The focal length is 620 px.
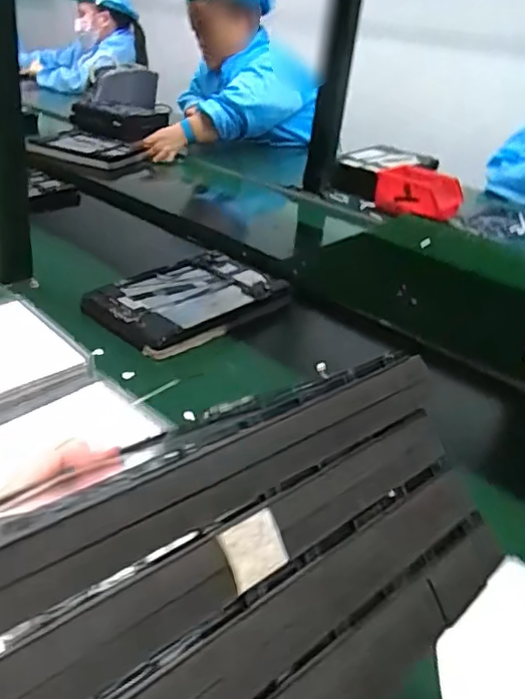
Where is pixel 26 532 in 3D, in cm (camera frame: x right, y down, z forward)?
(-6.8, 5.2, 17.5)

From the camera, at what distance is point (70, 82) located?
6.187 ft

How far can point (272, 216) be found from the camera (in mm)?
1523

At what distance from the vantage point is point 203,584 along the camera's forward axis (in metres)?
0.211

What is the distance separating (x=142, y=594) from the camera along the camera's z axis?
197 millimetres

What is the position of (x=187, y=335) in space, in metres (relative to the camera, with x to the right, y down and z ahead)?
(-0.088, -0.017, 0.704)

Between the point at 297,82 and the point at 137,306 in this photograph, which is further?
the point at 297,82

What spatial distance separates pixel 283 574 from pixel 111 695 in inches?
2.93

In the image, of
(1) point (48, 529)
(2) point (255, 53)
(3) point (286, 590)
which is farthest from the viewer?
(2) point (255, 53)

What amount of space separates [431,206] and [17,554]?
1088mm

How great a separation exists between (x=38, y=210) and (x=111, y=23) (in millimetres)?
1301

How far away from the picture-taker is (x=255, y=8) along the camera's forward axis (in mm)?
1536

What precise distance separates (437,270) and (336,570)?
711 millimetres

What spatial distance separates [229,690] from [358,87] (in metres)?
2.660

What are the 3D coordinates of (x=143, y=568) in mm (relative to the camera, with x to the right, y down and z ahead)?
(-39, 69, 199)

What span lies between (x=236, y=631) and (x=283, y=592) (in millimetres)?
24

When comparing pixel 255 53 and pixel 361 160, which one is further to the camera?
pixel 255 53

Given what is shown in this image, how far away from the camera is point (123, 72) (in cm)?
165.3

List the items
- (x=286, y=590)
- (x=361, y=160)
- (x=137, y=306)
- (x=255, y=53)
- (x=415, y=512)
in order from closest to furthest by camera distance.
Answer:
(x=286, y=590), (x=415, y=512), (x=137, y=306), (x=361, y=160), (x=255, y=53)

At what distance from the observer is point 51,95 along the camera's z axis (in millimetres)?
1989

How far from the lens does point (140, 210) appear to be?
107.7 centimetres

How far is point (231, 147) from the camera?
1.545 m

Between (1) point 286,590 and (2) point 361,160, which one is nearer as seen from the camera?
(1) point 286,590
